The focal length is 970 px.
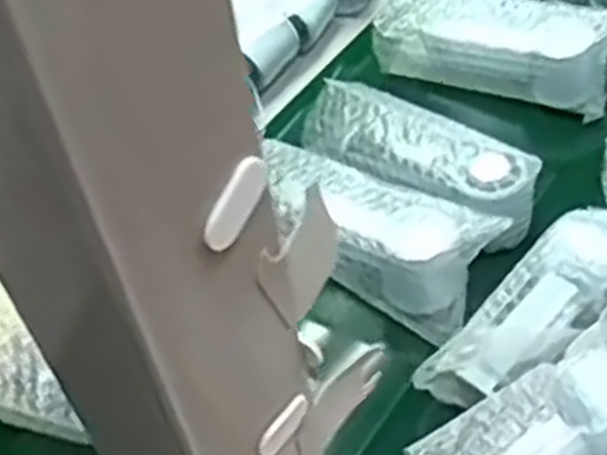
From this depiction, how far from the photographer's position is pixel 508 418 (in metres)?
0.592

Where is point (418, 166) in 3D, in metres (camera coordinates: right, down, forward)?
(0.087, -0.046, 0.730)

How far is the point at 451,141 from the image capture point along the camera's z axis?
2.362 ft

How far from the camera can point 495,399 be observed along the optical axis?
0.603 meters

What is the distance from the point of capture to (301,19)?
848 millimetres

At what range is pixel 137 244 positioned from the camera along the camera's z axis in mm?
158

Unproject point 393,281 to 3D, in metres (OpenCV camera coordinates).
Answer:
(0.064, 0.038, 0.686)

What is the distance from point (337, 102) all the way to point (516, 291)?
0.780ft

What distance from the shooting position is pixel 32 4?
0.120 meters

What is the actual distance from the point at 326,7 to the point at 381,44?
0.073 meters

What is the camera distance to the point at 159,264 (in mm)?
166

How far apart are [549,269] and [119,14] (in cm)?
55.3

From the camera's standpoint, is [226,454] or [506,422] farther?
[506,422]

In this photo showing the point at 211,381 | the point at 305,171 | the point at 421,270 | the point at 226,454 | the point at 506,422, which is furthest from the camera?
the point at 305,171

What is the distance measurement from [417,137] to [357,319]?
0.482 ft

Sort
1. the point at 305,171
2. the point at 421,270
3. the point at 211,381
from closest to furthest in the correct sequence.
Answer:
the point at 211,381 → the point at 421,270 → the point at 305,171

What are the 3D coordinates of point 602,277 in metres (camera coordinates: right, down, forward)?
(0.199, 0.034, 0.632)

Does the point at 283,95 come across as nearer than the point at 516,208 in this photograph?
No

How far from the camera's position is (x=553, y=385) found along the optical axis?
0.592m

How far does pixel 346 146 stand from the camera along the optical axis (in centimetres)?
76.5

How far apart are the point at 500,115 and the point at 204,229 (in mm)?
738

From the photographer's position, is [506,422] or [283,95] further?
[283,95]

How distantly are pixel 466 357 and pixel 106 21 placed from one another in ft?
1.696
